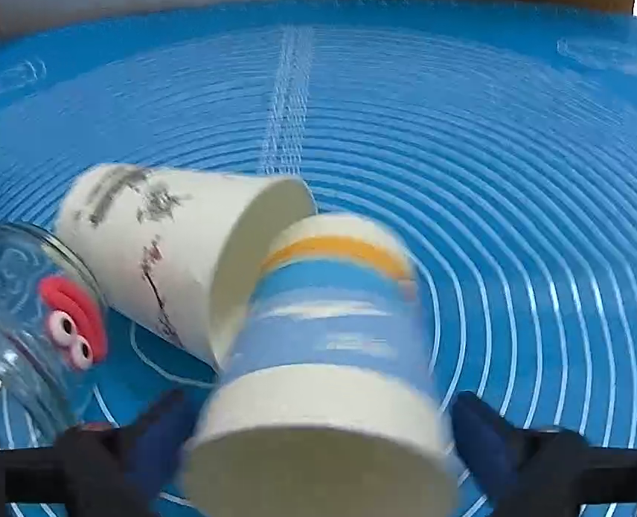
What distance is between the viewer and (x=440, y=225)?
0.802ft

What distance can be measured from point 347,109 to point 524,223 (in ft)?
0.42

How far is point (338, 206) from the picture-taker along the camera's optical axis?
0.26 meters

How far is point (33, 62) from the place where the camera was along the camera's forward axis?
16.31 inches

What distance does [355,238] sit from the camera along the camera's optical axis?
16.4cm

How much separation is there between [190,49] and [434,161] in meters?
0.22

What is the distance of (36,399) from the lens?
13.3cm

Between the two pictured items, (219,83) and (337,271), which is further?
(219,83)

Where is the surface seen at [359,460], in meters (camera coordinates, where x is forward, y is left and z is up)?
(0.105, -0.008, -0.040)

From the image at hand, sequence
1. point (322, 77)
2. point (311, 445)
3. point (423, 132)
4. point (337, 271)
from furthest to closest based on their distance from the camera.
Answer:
point (322, 77), point (423, 132), point (337, 271), point (311, 445)

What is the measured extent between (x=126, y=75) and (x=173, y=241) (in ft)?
0.87

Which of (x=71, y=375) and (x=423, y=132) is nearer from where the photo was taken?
(x=71, y=375)

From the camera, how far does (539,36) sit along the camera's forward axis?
0.39 metres

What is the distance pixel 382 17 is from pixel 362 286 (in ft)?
1.12

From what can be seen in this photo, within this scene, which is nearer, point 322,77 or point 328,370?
point 328,370

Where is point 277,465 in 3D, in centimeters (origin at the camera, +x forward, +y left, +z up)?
(10.9, 0.9, -4.2)

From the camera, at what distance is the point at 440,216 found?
0.25m

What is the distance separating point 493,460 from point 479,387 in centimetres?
8.9

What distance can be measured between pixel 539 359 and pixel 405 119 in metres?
0.17

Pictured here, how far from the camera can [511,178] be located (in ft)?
0.87

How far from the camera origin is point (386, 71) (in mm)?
349

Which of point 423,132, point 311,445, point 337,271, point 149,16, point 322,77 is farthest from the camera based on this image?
point 149,16

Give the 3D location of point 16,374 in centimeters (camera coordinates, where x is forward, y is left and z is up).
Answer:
(12.9, 8.0, -3.0)
